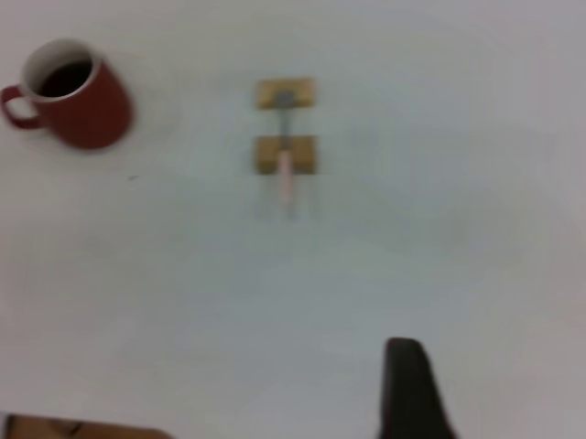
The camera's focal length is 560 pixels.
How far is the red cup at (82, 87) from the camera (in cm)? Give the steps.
Physical size ≈ 8.7 cm
Edge pixels: (49, 129), (104, 61)
Size in the image = sqrt((104 - 49)^2 + (129 - 61)^2) = 87 px
Depth = focal length * physical size / size in the image = 560 * 8.7 / 87 = 56.0 cm
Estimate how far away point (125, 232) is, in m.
0.552
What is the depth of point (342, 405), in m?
0.467
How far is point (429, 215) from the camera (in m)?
0.536
